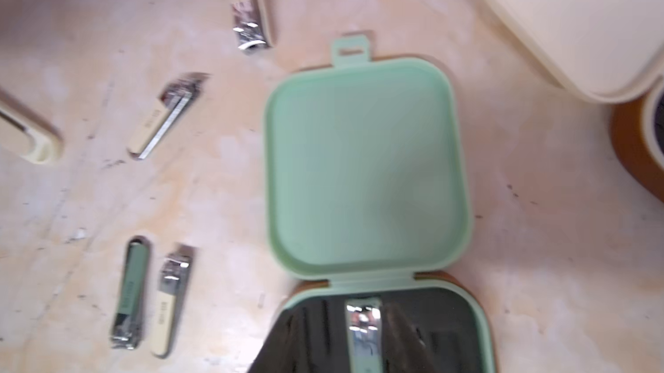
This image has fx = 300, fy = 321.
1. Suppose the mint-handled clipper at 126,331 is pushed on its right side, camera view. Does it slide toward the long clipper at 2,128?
yes
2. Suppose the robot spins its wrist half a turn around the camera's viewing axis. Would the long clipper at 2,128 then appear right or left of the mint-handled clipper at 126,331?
right
